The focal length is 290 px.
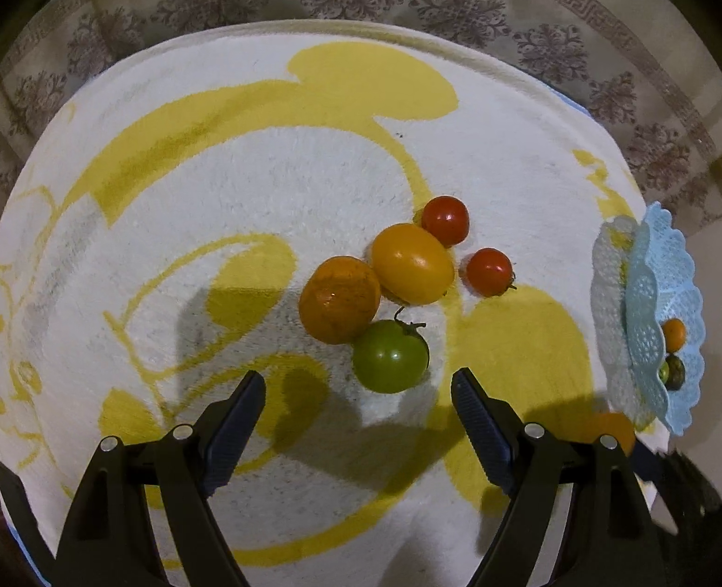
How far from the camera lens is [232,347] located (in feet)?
0.43

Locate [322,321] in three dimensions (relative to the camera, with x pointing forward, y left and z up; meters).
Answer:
(0.114, 0.016, -0.011)

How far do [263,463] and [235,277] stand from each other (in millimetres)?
97

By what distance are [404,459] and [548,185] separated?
9.01 inches

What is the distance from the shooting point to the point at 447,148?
7.09 inches

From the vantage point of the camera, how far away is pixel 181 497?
0.147ft

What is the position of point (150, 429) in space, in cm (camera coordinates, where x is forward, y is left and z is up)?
(11.0, 11.4, -7.3)

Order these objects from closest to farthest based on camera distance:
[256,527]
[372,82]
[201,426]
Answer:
1. [201,426]
2. [256,527]
3. [372,82]

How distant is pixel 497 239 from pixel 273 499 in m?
0.20

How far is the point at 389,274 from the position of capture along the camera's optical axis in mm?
131

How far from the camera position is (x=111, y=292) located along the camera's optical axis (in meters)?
0.12

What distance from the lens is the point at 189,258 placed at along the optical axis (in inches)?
5.38

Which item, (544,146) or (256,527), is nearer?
(256,527)

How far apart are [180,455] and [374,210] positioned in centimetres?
14.9

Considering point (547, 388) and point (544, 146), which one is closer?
point (547, 388)

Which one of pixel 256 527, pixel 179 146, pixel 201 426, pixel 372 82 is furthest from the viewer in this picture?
pixel 372 82

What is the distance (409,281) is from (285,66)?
0.22 meters

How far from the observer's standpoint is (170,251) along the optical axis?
0.442 ft

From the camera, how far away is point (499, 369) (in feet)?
0.49

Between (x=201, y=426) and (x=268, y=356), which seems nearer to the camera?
(x=201, y=426)

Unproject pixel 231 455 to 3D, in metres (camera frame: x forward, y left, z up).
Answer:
(0.076, 0.042, -0.053)

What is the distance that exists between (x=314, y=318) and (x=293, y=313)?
0.03 meters

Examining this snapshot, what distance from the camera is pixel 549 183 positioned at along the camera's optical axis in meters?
0.19
